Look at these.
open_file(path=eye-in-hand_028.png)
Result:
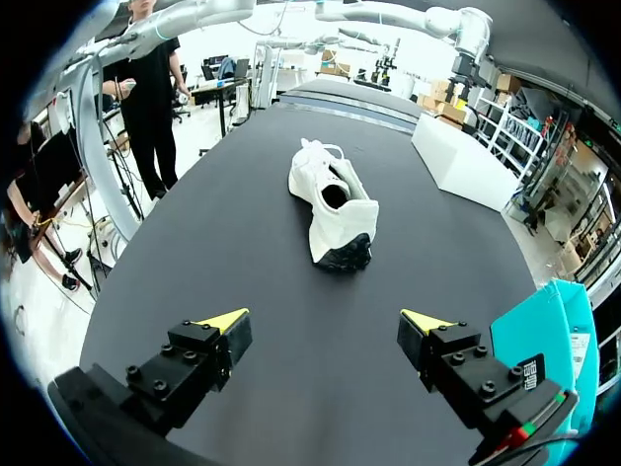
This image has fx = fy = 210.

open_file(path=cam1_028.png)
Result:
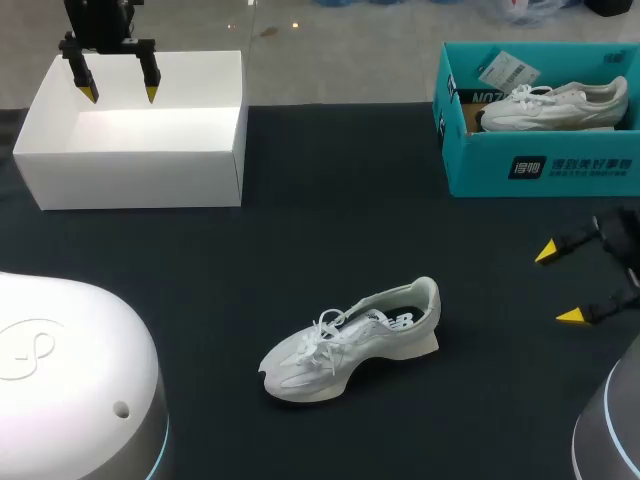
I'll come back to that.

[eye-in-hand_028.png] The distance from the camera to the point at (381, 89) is 2.79 meters.
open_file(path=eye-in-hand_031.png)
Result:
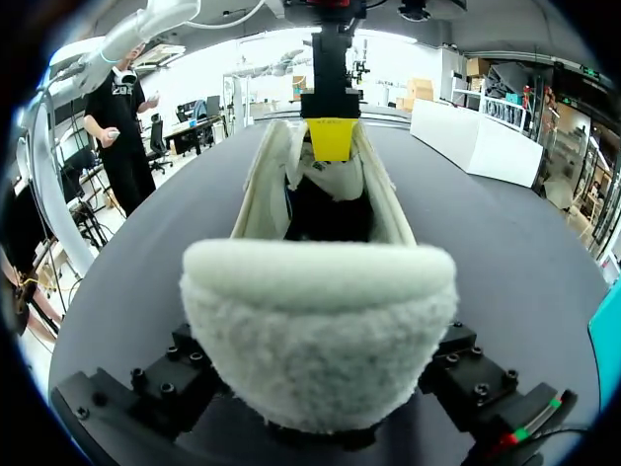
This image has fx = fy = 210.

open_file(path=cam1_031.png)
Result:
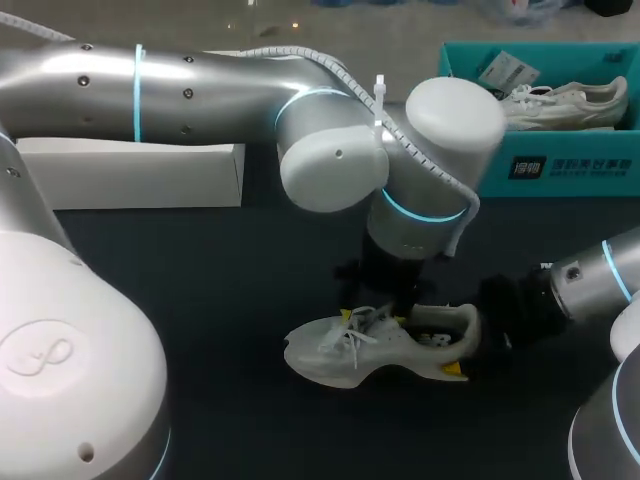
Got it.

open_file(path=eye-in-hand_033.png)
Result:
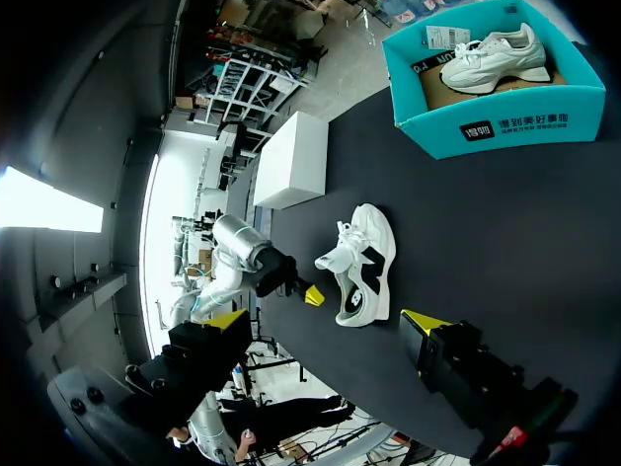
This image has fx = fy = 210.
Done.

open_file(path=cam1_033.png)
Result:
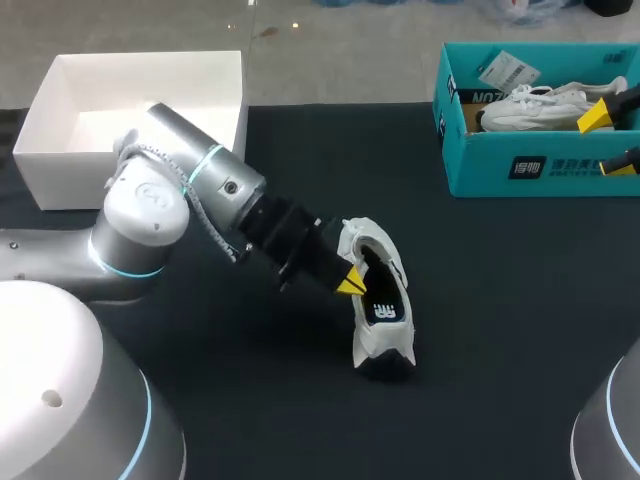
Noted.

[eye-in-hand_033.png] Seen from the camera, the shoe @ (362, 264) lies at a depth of 0.43 meters.
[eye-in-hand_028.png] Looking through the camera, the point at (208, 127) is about 2.70 meters away.
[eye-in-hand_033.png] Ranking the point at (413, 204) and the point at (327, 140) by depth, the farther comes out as the point at (327, 140).
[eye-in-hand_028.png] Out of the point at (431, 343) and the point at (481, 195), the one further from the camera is the point at (481, 195).
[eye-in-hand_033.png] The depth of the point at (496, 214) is 0.26 meters.
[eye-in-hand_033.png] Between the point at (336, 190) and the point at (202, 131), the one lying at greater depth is the point at (202, 131).
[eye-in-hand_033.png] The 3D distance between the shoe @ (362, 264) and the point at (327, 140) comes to 0.51 meters.
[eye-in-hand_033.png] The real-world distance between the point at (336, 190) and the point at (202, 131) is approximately 4.95 meters.
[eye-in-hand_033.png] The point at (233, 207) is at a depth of 2.16 meters.
